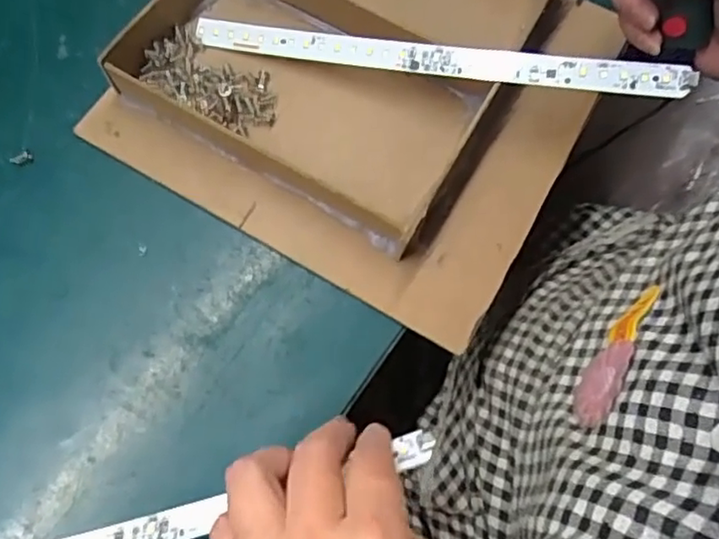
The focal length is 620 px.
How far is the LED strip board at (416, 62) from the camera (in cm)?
35.9
